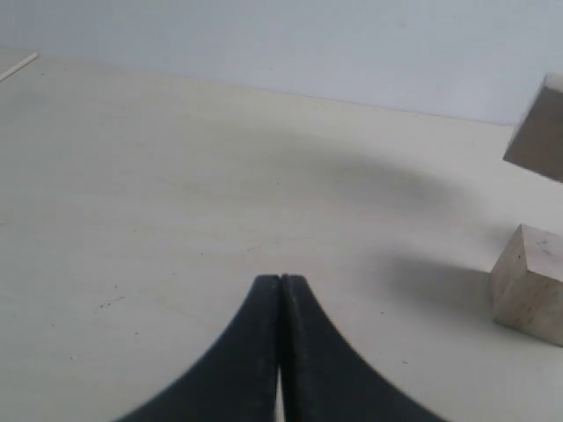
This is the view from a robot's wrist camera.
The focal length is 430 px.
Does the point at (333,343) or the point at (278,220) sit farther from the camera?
the point at (278,220)
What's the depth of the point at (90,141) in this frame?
49.1 cm
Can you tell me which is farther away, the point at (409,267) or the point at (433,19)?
the point at (433,19)
